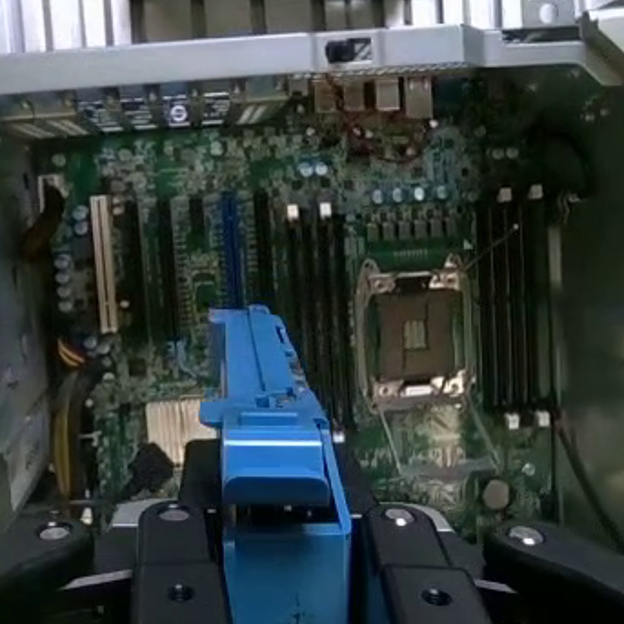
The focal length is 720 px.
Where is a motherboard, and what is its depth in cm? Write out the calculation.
Location: (382, 211)
Edges: (50, 295), (548, 307)
Size in the image = √((548 − 50)² + (307 − 295)²) = 498 px
Real size ≈ 32.7 cm
Distance = focal length × real size / size in the image = 720 × 32.7 / 498 = 47.3 cm
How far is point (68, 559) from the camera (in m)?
0.098
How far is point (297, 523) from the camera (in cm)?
11.5
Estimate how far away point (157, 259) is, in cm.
46.2
